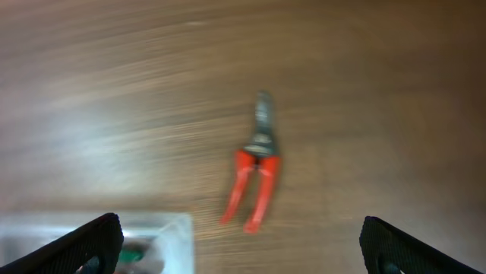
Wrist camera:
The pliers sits 8 in from the gripper's fingertips.
